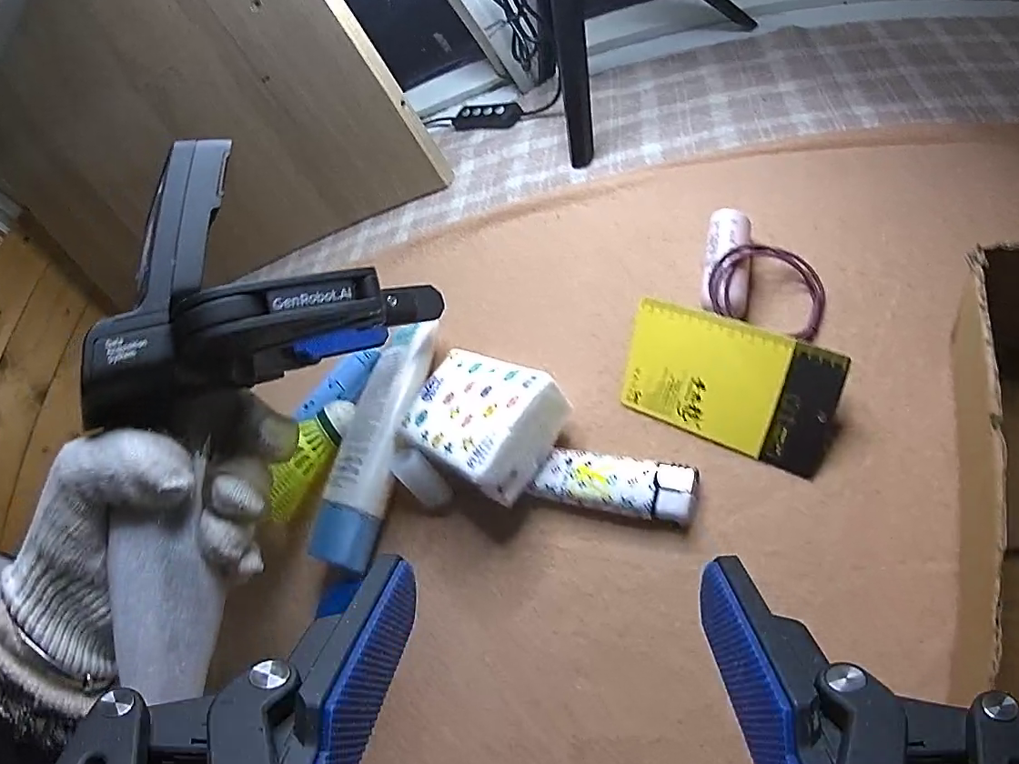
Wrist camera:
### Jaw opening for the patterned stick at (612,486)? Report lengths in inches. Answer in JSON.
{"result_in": 0.9}

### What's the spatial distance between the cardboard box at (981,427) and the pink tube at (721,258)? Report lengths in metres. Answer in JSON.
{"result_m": 0.136}

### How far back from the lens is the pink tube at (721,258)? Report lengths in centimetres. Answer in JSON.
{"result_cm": 23.4}

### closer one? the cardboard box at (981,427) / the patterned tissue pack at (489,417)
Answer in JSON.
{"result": "cardboard box"}

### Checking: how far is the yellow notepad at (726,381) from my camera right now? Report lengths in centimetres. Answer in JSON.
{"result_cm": 22.1}

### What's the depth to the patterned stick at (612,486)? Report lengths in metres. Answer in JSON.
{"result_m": 0.225}

